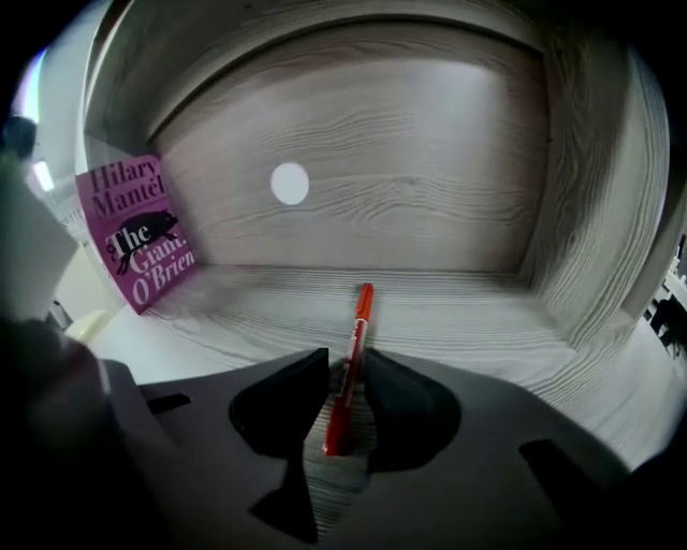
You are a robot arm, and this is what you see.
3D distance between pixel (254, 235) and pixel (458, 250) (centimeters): 27.2
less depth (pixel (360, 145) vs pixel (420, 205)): pixel (360, 145)
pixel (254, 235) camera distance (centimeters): 21.4
